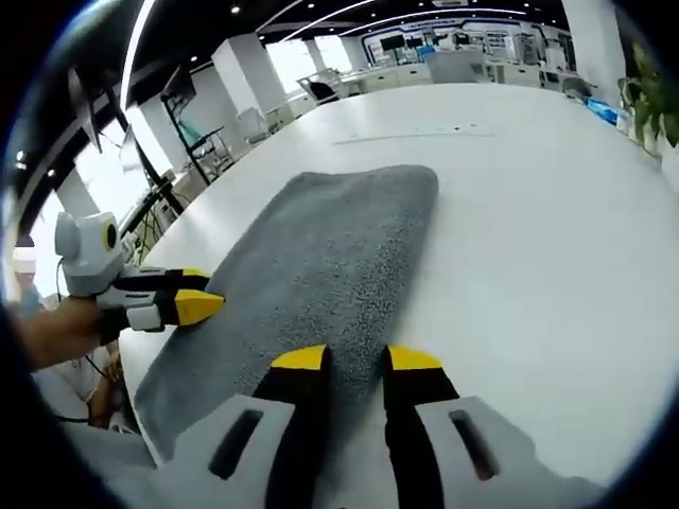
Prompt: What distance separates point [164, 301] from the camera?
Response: The camera is 14.1 centimetres from point [164, 301].

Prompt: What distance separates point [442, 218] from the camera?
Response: The camera is 17.8 centimetres from point [442, 218].

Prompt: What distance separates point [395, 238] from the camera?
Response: The camera is 15.4 centimetres from point [395, 238].

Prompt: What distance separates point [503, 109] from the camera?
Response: The camera is 32.2 centimetres from point [503, 109].

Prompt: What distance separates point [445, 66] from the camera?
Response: The camera is 144.2 centimetres from point [445, 66].

